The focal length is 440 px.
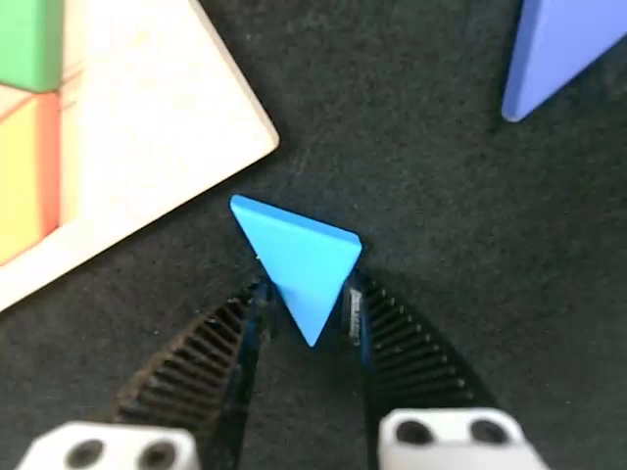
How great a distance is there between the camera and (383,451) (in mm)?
73

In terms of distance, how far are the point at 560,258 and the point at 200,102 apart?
107 mm

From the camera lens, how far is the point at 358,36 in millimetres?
99

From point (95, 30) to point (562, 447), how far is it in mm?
200

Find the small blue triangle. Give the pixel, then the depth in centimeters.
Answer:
[298, 256], 11.7 centimeters

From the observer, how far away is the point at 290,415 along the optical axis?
0.497 ft

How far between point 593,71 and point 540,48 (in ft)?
0.070

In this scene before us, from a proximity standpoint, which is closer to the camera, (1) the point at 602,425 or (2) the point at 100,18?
(2) the point at 100,18

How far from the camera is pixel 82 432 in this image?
76 millimetres

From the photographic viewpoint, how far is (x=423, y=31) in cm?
9.9

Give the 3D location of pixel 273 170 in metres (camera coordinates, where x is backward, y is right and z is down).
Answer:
(-0.112, -0.009, -0.015)

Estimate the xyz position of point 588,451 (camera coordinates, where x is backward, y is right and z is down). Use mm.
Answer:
(-167, 106, 85)

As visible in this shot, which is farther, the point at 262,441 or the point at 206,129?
the point at 262,441

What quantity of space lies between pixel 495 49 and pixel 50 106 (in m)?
0.100

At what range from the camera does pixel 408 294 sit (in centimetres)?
13.1

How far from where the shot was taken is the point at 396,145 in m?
0.111

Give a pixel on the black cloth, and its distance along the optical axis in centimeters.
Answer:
(441, 175), 11.5 centimeters

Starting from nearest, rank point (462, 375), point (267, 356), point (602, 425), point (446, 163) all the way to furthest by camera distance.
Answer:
point (462, 375) → point (446, 163) → point (267, 356) → point (602, 425)

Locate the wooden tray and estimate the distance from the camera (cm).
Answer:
(168, 127), 10.5 cm

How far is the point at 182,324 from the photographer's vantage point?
0.133 metres
